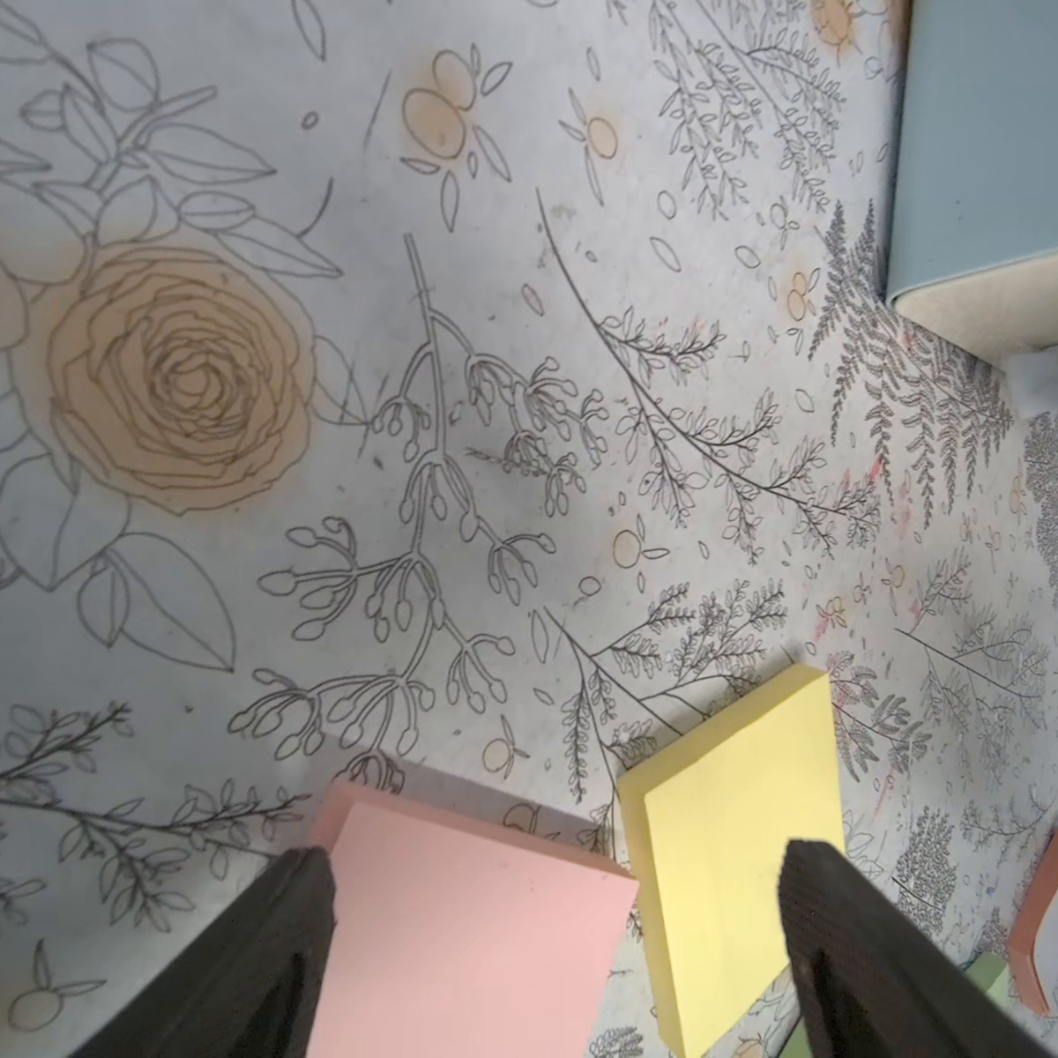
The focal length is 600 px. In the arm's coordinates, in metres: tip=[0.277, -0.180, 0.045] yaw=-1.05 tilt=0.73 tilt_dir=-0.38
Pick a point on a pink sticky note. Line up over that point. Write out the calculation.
Pink sticky note: pixel (480, 916)
Spot straight below the gripper: (449, 784)
Error right in the image: about 0.005 m
Error up in the image: about -0.026 m
Image right, in the arm's axes = (cos(yaw), sin(yaw)) = (cos(-1.05), sin(-1.05)) = (0.498, -0.867)
Image up, in the arm's axes = (-sin(yaw), cos(yaw)) = (0.867, 0.498)
Move = error right * image right + error up * image up = 0.005 * (0.498, -0.867) + (-0.026) * (0.867, 0.498) = (-0.020, -0.017) m
New position = tip + move = (0.277, -0.180) + (-0.020, -0.017) = (0.257, -0.197) m
Length of the move = sqrt((-0.020)^2 + (-0.017)^2) = 0.026 m
Lined up to begin with (within 0.02 m)? 0.026 >= 0.02, so no
